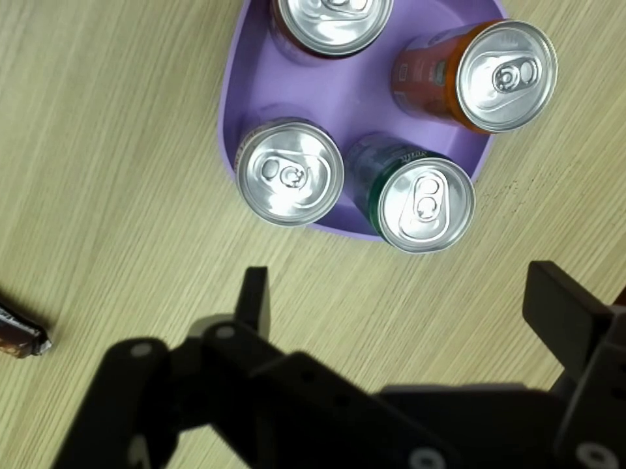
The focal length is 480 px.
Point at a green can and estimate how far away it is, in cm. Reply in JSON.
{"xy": [409, 186], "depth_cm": 25.0}
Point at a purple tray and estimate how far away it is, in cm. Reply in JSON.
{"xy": [311, 88], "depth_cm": 33.2}
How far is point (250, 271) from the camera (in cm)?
15.1
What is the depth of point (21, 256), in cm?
34.6
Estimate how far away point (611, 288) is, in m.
0.42
